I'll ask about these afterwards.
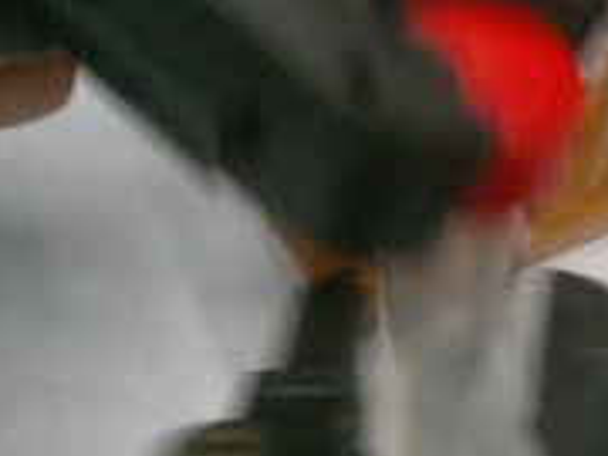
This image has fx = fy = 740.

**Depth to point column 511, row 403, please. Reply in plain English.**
Maybe 22.5 centimeters.

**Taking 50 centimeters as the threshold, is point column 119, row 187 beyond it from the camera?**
no

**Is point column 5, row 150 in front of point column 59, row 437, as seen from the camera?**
no

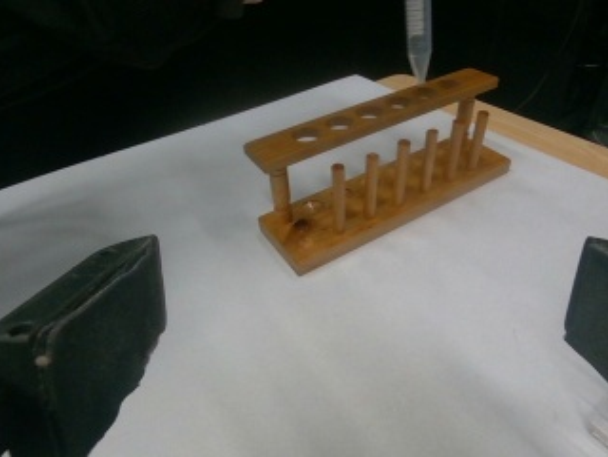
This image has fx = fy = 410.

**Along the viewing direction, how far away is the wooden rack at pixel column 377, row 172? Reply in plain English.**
Approximately 30.5 centimeters.

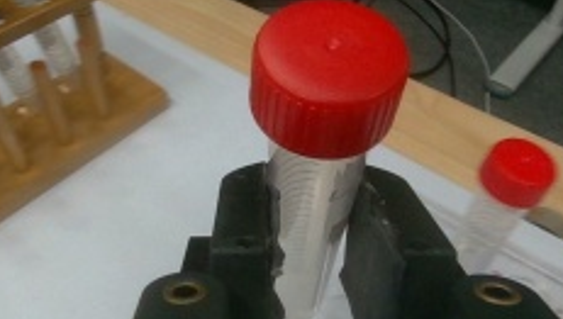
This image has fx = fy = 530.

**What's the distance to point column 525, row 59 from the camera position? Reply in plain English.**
Somewhere near 139.9 centimeters.

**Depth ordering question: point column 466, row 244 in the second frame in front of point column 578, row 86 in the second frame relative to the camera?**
yes

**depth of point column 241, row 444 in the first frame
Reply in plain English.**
7.0 centimeters or so.

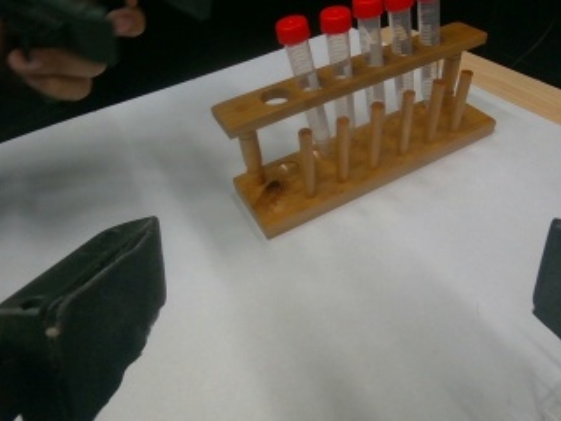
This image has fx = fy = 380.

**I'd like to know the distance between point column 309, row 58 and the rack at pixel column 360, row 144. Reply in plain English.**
They're about 9.8 centimeters apart.

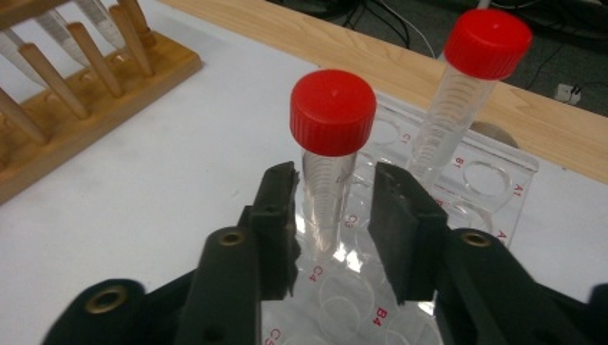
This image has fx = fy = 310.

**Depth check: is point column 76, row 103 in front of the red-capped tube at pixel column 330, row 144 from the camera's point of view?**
no

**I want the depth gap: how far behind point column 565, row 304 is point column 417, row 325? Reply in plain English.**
3.2 centimeters behind.

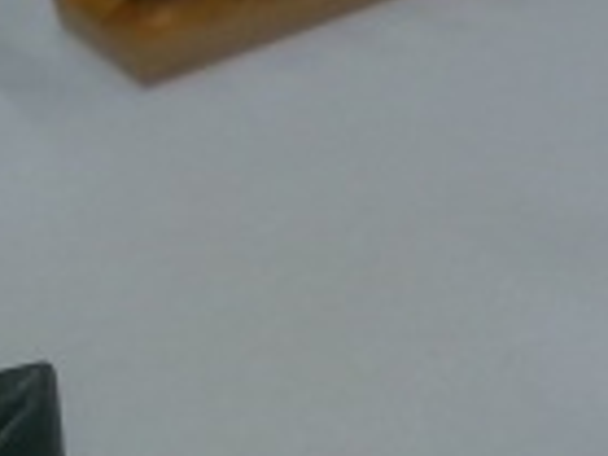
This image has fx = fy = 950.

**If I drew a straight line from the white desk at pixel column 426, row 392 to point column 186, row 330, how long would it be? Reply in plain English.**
~6.2 centimeters

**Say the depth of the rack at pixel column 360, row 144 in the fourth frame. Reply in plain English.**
I'd estimate 33.6 centimeters.

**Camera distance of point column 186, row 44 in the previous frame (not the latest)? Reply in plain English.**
I'd estimate 31.0 centimeters.

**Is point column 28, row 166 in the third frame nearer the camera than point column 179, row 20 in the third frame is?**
yes

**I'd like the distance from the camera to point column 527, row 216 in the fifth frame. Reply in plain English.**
It's 19.3 centimeters away.

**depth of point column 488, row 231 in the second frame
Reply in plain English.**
Depth: 33.5 centimeters.

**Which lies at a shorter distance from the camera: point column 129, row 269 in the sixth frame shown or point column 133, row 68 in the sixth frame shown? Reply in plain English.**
The nearer one is point column 129, row 269 in the sixth frame shown.

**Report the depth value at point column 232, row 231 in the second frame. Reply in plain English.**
Maybe 36.4 centimeters.

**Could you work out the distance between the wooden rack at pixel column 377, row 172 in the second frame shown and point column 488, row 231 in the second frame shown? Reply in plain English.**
Straight line: 11.2 centimeters.

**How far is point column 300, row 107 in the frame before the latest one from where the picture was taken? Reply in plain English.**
I'd estimate 7.1 centimeters.

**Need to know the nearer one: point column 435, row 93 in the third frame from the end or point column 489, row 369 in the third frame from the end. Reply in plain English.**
It looks like point column 489, row 369 in the third frame from the end is nearer.

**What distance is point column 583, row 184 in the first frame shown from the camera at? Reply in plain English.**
The camera is 25.4 centimeters from point column 583, row 184 in the first frame shown.

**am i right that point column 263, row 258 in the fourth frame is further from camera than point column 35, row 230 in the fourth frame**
no

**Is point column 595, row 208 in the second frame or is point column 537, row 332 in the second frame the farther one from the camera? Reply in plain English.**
Point column 595, row 208 in the second frame is the more distant one.

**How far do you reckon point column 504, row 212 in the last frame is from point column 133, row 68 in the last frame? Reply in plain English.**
I'd say 14.2 centimeters.

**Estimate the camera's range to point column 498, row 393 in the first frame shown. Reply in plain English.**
22.7 centimeters.

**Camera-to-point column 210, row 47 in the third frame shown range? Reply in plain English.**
The camera is 44.5 centimeters from point column 210, row 47 in the third frame shown.

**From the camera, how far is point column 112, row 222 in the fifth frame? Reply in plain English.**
Roughly 19.9 centimeters from the viewpoint.

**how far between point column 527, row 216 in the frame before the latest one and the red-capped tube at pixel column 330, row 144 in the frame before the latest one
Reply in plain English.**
Approximately 18.2 centimeters.

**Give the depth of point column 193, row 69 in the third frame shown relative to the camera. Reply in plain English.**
The camera is 39.3 centimeters from point column 193, row 69 in the third frame shown.

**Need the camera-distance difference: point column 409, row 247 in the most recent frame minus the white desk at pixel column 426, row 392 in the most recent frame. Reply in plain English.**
Estimated 4.5 centimeters.

